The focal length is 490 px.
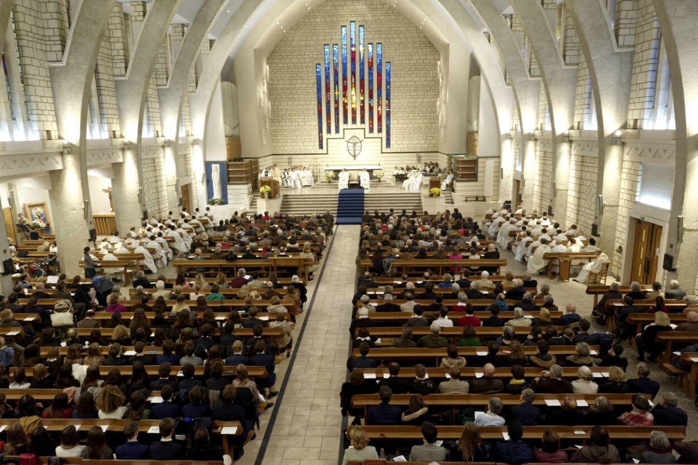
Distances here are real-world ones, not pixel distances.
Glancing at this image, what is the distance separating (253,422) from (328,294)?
21.2 feet

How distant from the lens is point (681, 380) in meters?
7.55

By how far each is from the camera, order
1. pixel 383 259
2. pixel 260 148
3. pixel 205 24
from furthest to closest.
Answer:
pixel 260 148 → pixel 205 24 → pixel 383 259

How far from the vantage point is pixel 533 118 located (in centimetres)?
1978

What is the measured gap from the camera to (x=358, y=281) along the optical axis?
12367 millimetres

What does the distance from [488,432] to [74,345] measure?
5.32m

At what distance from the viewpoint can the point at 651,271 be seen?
38.7ft

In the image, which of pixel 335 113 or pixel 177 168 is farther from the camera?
pixel 335 113

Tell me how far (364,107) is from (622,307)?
82.6 feet

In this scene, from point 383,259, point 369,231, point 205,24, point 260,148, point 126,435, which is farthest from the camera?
point 260,148

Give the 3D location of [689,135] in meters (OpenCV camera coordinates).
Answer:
(6.64, -1.89, 9.51)

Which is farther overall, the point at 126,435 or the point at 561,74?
the point at 561,74

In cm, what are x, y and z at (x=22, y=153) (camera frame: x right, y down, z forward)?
(-783, -189, 1172)

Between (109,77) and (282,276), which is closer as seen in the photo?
(282,276)

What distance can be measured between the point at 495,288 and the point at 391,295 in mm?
2081

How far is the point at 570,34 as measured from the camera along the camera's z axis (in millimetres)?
16000

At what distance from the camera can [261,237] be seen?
15773 millimetres

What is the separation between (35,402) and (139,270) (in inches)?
216

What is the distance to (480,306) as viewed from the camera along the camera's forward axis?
930 cm

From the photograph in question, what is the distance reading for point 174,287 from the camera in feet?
32.5

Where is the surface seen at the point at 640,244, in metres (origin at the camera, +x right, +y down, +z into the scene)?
(7.44, 0.31, 12.44)

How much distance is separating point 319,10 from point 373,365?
28248mm

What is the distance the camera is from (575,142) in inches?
634
